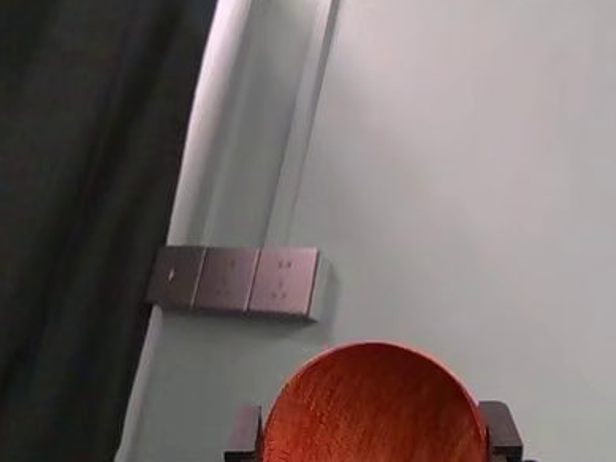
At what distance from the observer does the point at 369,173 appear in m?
0.85

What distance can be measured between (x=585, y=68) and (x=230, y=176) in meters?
0.52

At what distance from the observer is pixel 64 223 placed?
2.758ft

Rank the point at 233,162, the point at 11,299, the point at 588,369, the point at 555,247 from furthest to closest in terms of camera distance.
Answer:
1. the point at 233,162
2. the point at 11,299
3. the point at 555,247
4. the point at 588,369

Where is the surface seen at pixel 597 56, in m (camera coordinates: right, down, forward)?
(0.366, -0.221, 0.762)

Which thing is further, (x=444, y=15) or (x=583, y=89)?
(x=444, y=15)

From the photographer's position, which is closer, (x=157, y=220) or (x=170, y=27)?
(x=157, y=220)

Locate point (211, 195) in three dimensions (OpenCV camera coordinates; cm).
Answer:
(-14.8, -5.6, 96.5)

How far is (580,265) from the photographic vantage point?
2.260ft

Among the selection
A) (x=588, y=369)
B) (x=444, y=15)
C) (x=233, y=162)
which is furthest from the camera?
(x=233, y=162)

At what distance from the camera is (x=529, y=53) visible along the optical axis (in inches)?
31.72

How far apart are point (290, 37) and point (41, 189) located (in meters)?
0.45

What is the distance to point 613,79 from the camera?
742mm

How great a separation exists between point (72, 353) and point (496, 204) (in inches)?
22.70

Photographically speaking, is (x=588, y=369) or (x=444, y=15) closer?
(x=588, y=369)

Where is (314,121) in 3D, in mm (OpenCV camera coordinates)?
(10, -165, 927)

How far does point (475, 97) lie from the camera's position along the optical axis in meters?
0.82

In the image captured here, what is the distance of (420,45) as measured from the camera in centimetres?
88.6

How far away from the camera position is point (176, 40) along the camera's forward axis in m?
1.01

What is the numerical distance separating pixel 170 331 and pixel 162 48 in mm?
443

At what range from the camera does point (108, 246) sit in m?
0.88

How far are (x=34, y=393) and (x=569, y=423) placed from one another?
63.2 centimetres

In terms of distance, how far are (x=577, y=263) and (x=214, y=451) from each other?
0.50 m
